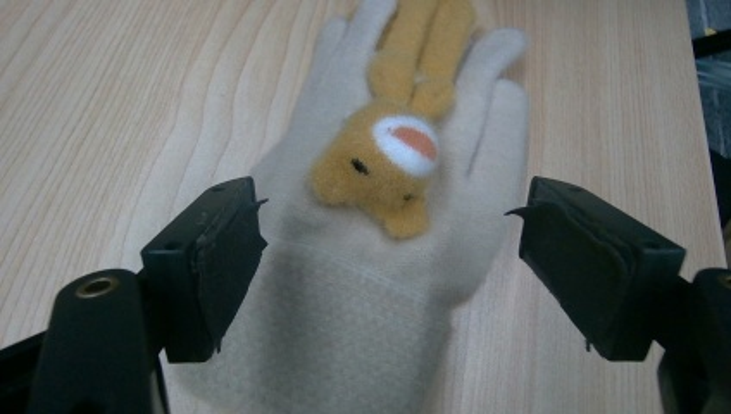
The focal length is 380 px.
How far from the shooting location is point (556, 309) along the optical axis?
152 mm

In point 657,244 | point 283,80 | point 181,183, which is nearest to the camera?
point 657,244

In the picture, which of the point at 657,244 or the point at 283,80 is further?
the point at 283,80

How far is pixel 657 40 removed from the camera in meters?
0.21

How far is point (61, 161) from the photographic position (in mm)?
165

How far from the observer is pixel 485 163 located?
0.14m

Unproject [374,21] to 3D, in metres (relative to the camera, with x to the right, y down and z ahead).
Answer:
(0.004, -0.082, 0.165)

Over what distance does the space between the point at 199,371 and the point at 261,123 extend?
0.376ft

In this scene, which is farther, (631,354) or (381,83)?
(381,83)

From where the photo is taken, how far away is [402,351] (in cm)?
10.9

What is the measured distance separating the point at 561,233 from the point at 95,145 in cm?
19.0

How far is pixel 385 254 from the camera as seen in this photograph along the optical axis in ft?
0.38

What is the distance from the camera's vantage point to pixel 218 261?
2.98 inches

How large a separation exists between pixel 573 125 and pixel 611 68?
47 millimetres

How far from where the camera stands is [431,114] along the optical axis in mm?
137

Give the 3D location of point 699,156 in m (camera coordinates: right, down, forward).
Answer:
(0.164, -0.025, 0.183)

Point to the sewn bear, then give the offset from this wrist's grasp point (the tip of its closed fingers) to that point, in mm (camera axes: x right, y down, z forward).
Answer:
(388, 163), offset (2, -8, 2)

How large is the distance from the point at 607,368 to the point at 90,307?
0.17 m
